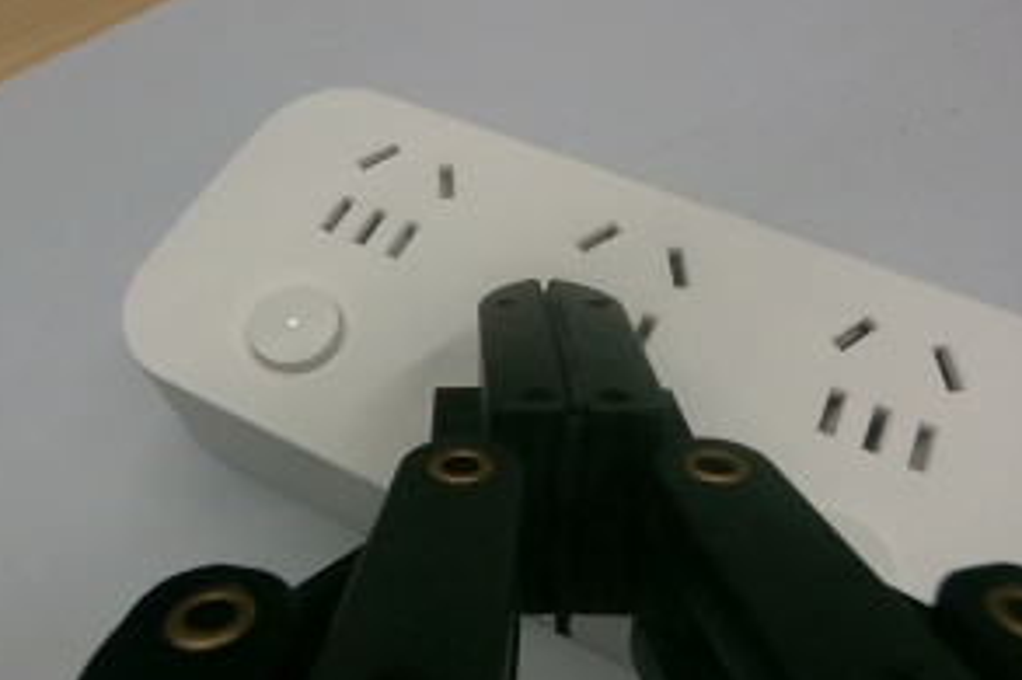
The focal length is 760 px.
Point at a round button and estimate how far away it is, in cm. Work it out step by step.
Pixel: (291, 329)
Opposite edges: (253, 351), (337, 309)
Size in the image = sqrt((337 - 253)**2 + (351 - 309)**2) = 94 px
Real size ~ 1.4 cm
Depth = focal length * real size / size in the image = 760 * 1.4 / 94 = 11.3 cm
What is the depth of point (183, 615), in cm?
6.2
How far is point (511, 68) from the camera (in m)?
0.189
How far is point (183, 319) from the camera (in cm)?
12.1
